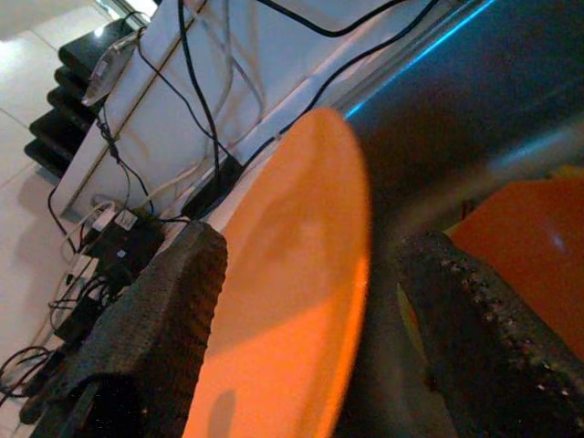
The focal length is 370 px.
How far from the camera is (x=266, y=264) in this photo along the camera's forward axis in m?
0.217

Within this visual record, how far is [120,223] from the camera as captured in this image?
0.721 m

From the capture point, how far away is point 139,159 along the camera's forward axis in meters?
0.681

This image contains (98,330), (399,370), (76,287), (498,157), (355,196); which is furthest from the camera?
(76,287)

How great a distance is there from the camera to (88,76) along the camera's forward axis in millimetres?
625

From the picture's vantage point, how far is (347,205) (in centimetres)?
15.2

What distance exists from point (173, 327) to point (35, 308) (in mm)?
884

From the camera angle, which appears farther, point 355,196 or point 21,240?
point 21,240

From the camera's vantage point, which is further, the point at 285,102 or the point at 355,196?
the point at 285,102

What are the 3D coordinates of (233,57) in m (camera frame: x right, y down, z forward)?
(-0.079, -0.213, 0.487)

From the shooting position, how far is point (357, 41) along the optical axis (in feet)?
1.449

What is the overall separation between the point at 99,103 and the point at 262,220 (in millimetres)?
488

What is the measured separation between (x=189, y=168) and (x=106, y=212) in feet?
0.724

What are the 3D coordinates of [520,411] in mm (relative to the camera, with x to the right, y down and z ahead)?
(37, 31, 58)

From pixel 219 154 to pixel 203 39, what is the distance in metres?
0.182

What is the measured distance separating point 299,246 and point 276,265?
0.083ft

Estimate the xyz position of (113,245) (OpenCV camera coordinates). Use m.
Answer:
(-0.349, 0.058, 0.707)

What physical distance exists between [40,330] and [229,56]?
68.2 centimetres

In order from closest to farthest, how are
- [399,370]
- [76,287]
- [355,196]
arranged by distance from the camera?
[355,196] < [399,370] < [76,287]

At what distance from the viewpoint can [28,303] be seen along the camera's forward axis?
2.487 feet

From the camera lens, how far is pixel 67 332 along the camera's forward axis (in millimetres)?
575

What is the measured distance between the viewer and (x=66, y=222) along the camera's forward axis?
856 millimetres

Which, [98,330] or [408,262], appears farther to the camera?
[408,262]
